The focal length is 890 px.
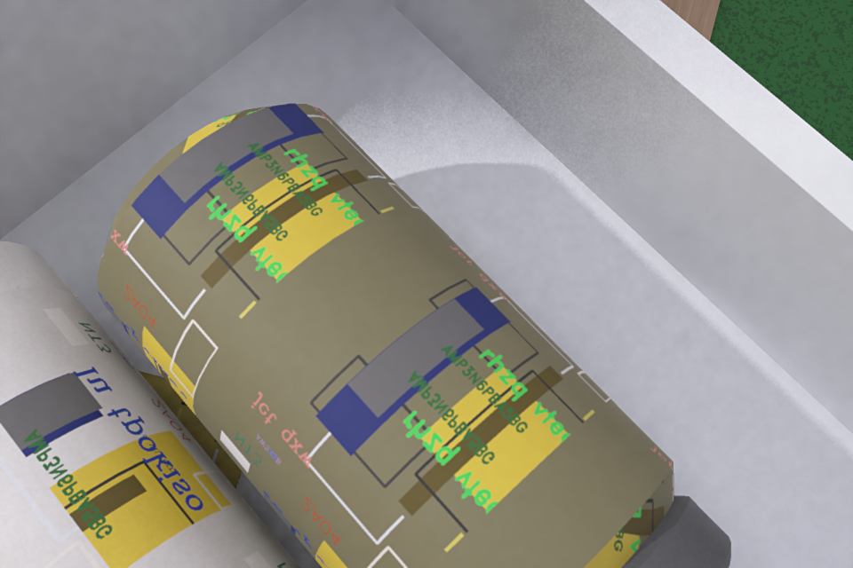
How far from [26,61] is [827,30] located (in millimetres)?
224

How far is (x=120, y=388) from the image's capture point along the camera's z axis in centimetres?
19.0

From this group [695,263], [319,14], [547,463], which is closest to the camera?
[547,463]

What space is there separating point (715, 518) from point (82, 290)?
0.179 meters

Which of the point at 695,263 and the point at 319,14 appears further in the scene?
the point at 319,14

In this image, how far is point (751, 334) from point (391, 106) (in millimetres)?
119

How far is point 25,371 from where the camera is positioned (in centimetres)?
17.9

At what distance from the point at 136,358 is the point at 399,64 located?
11.3 centimetres

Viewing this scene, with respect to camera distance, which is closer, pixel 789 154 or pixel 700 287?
pixel 789 154

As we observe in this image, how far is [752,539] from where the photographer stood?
0.722 feet

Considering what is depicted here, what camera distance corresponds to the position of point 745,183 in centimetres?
18.5

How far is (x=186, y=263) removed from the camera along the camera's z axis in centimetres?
17.7

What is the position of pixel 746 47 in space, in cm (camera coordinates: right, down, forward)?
(9.6, -7.1, 26.6)

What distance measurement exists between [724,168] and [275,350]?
0.100 meters

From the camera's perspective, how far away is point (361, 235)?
0.584 ft

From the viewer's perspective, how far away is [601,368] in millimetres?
235

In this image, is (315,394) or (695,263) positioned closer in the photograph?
(315,394)

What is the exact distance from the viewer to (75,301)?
0.679ft

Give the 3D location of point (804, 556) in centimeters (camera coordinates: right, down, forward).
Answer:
(9.3, 6.7, 21.8)

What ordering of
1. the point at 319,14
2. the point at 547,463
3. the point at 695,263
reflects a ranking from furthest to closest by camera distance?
1. the point at 319,14
2. the point at 695,263
3. the point at 547,463

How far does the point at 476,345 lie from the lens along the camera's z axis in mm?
171

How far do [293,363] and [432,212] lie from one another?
0.302ft

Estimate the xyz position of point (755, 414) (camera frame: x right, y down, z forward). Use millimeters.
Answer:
(85, 34, 229)
